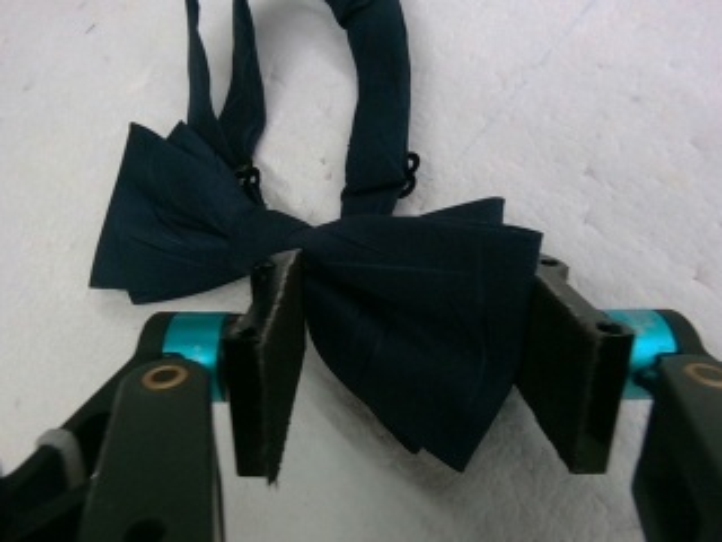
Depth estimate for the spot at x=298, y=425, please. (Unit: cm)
11.8 cm
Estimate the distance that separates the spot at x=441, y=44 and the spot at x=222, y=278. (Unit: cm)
8.9 cm
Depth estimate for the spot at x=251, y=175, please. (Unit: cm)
13.1 cm
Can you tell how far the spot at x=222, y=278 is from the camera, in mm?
117 mm
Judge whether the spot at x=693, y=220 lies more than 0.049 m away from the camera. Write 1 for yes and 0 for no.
1
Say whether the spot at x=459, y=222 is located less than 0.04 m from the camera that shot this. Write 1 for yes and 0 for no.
0
